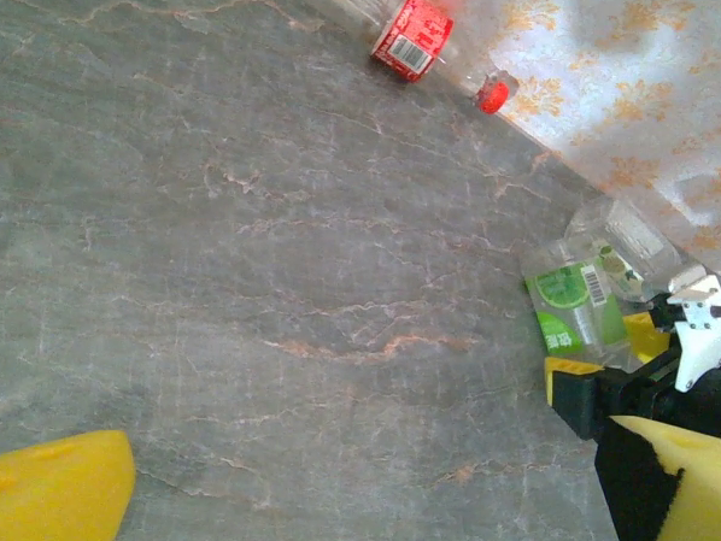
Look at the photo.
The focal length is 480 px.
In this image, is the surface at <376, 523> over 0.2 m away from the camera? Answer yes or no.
Yes.
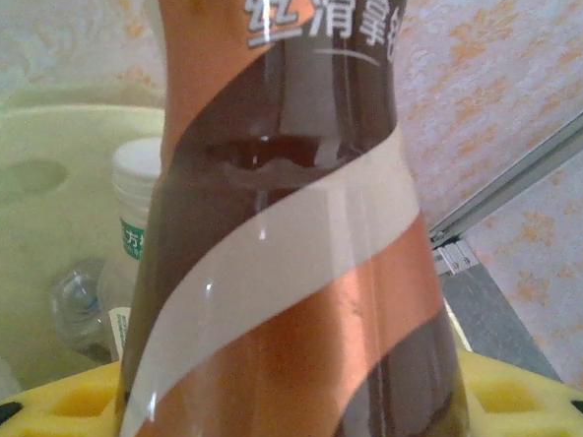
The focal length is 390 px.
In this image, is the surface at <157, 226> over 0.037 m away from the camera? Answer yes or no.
Yes.
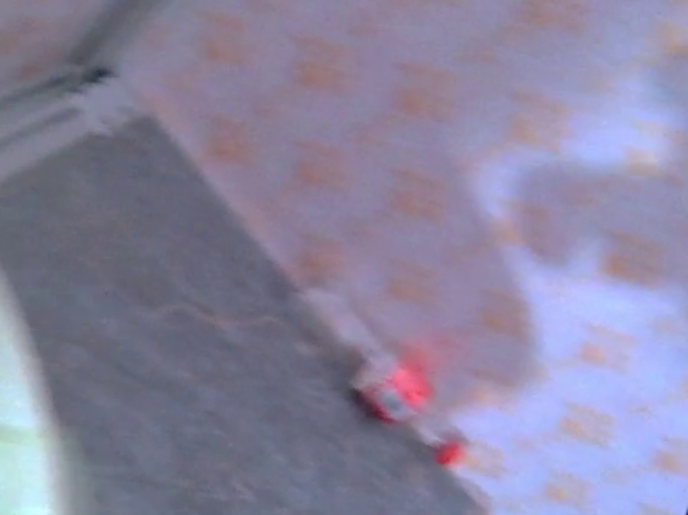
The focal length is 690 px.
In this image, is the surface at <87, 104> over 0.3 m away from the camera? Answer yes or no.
Yes.
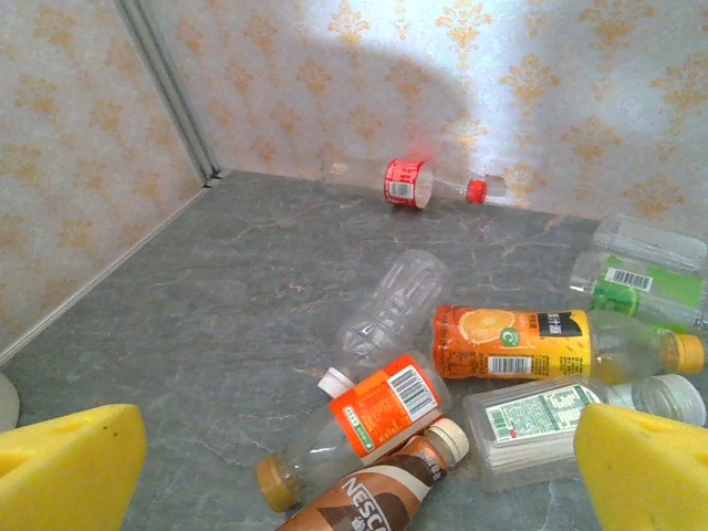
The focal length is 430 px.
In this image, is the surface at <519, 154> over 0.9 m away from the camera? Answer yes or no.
No.
